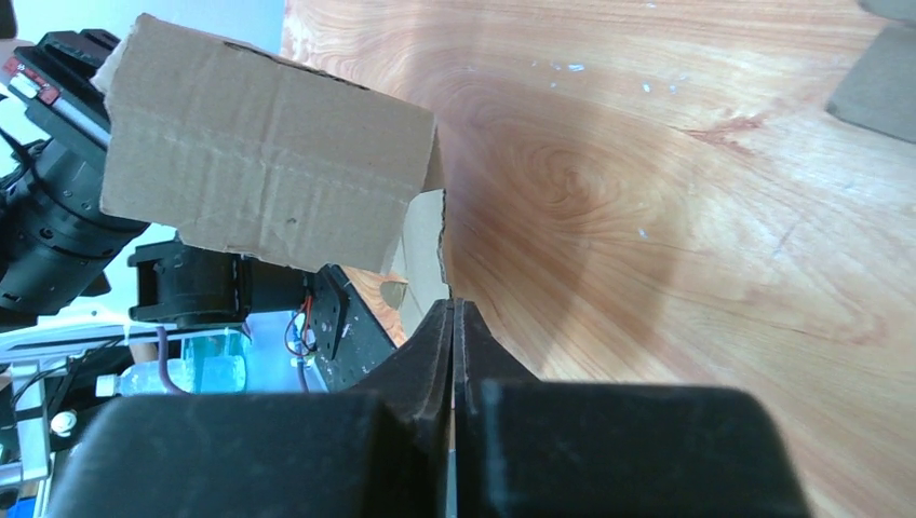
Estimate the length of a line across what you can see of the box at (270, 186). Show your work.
Actual span: about 5.9 cm
Edges: (244, 252), (318, 70)
Span in the image = sqrt((318 - 244)^2 + (252 - 70)^2) = 196 px
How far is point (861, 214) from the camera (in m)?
0.121
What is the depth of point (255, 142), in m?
0.127
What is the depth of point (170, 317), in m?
0.393
